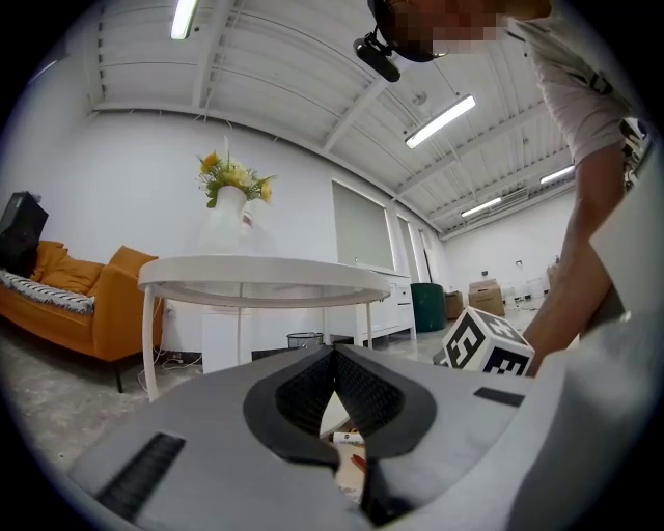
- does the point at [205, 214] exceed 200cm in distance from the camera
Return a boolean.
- false
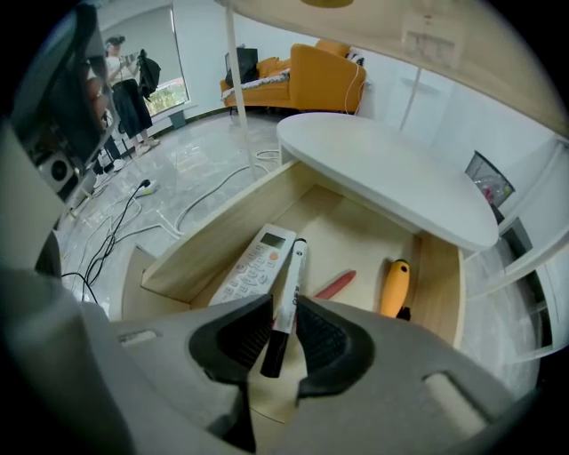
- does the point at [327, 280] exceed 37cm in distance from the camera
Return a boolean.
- false
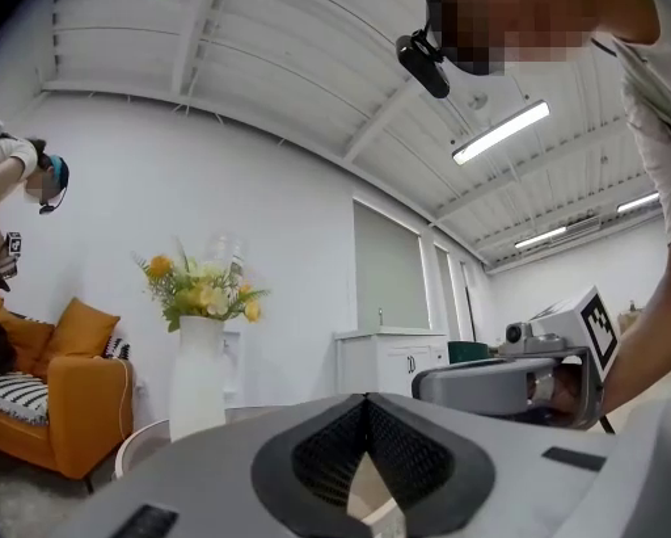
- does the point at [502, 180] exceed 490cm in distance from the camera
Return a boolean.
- false
